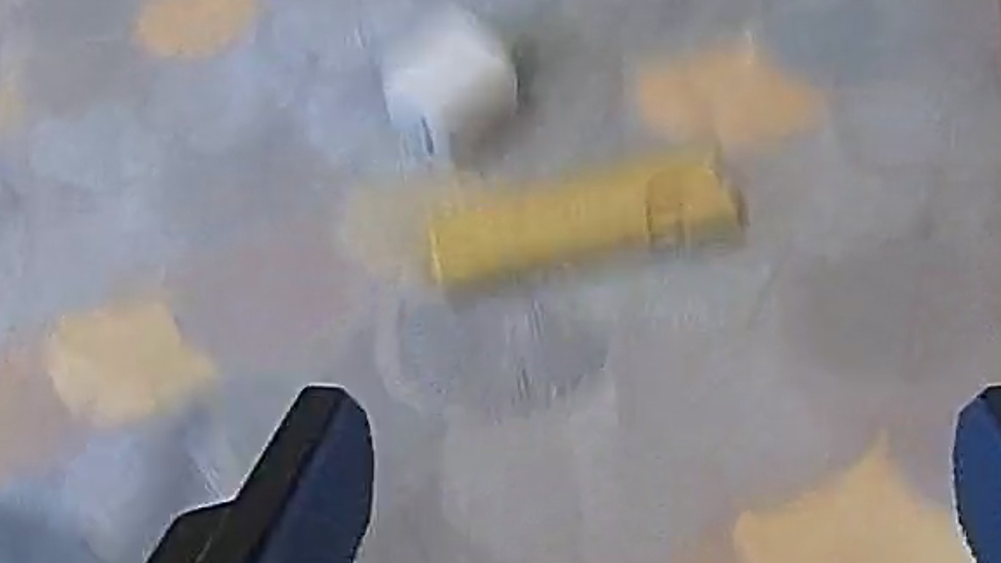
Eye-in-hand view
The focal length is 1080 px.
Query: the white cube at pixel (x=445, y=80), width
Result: ~37 mm
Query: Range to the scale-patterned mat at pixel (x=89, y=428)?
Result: ~237 mm
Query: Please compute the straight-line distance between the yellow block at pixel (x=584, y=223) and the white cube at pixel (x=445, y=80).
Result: ~58 mm
